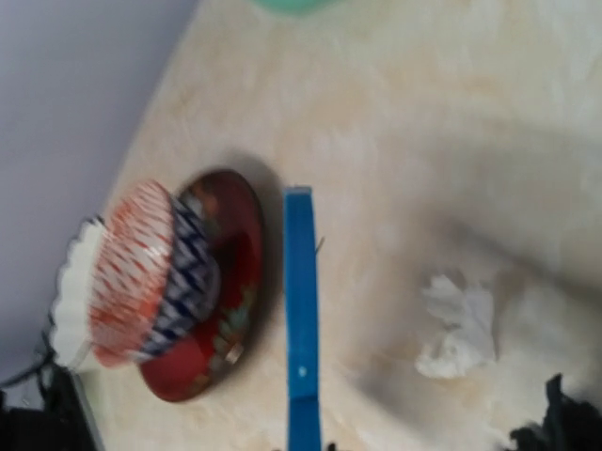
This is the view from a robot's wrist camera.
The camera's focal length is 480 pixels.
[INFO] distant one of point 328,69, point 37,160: point 37,160
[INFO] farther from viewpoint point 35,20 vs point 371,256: point 35,20
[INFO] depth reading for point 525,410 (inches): 6.1
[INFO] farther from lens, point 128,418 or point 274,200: point 128,418
